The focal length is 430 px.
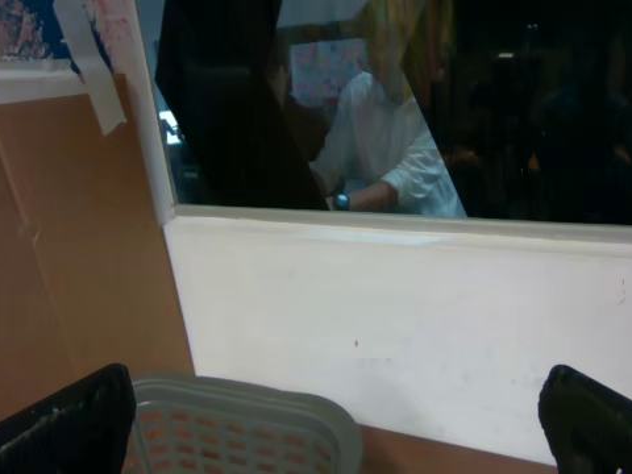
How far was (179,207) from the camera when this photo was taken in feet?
2.617

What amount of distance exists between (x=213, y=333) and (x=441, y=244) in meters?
0.466

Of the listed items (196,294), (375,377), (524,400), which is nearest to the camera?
(524,400)

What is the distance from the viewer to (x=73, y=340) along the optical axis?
616 millimetres

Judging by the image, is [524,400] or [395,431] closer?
[524,400]

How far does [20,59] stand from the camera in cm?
53.4

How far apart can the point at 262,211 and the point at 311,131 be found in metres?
0.165

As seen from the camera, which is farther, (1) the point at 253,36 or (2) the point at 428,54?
(1) the point at 253,36

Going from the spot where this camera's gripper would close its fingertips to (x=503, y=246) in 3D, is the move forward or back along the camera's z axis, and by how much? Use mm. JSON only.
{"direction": "forward", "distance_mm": 465}

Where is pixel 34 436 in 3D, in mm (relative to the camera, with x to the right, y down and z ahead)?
(-47, 33, 72)

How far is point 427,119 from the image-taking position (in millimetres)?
587

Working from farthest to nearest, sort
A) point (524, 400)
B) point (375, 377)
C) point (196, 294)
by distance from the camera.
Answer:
point (196, 294) > point (375, 377) > point (524, 400)

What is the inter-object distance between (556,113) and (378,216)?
27.5 cm

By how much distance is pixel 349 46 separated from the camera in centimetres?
59.5

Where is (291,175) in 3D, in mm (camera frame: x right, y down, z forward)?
(-39, -99, 699)

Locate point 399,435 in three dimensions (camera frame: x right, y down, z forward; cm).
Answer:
(14.4, 34.2, 72.9)

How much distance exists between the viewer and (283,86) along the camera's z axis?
65.3 centimetres

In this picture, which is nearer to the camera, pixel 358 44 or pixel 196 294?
pixel 358 44

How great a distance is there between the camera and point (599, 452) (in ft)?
0.241

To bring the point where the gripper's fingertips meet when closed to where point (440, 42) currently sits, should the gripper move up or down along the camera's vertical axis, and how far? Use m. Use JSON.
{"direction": "up", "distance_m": 0.287}

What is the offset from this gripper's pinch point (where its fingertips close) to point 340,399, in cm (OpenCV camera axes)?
(4.1, 25.5, 66.2)

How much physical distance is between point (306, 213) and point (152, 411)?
0.363m

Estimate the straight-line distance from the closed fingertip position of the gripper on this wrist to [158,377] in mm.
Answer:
440

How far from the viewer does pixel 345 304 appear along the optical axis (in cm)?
68.4

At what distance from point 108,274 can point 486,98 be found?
0.603 m

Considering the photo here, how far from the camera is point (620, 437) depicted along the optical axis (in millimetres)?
66

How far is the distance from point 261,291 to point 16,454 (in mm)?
676
